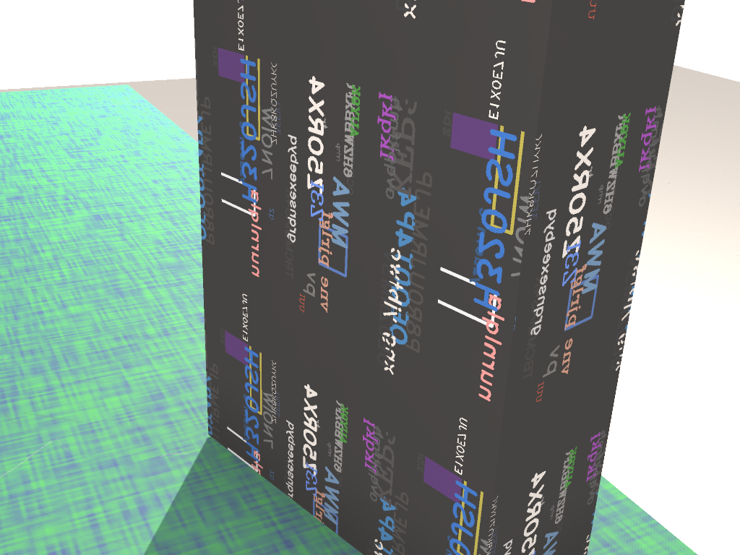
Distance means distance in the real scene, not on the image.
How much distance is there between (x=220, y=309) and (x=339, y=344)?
0.07 m

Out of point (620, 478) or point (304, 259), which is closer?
point (304, 259)

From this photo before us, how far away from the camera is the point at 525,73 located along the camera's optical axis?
21.9cm

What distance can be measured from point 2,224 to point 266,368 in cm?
33.7

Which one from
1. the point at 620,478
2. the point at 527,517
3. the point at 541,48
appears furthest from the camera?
the point at 620,478

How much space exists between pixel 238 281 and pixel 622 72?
162mm

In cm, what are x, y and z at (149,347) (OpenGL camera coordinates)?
(-11.0, -3.5, -45.5)

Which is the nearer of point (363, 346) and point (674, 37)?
point (674, 37)

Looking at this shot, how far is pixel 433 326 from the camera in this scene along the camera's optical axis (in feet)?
0.87

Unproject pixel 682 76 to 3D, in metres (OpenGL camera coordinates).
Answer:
(1.875, 1.207, -5.458)

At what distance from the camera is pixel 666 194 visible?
3344mm

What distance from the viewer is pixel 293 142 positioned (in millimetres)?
292

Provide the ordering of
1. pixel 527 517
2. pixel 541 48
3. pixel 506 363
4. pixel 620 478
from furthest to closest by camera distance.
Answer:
pixel 620 478 > pixel 527 517 > pixel 506 363 > pixel 541 48

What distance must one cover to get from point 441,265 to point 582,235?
0.04 metres

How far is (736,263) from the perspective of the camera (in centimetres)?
275.0

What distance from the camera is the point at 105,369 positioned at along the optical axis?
1.420ft

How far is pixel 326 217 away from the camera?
0.949 ft

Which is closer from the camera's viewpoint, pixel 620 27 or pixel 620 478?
pixel 620 27

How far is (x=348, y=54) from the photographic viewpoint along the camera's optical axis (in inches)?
10.34

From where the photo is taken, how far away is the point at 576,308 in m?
0.26

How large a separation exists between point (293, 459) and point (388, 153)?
13.5cm

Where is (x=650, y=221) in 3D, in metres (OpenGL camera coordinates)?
(0.945, 0.188, -3.062)

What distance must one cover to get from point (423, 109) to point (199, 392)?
0.22 m
